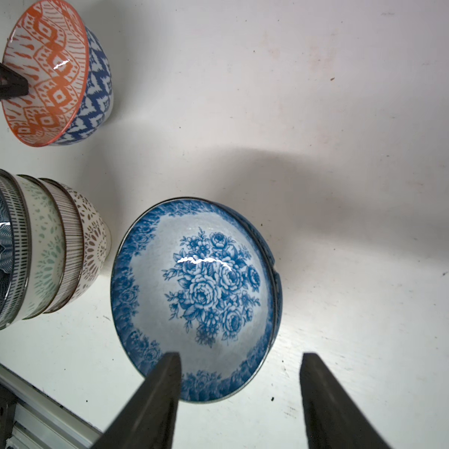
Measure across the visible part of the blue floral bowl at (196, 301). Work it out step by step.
Actual size ≈ 11.7 cm
Opposite edges: (115, 258), (274, 339)
Size in pixels = sqrt((274 - 115)^2 + (339 - 258)^2) = 178 px
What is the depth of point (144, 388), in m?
0.074
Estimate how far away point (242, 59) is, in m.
0.219
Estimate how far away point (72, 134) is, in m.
0.211
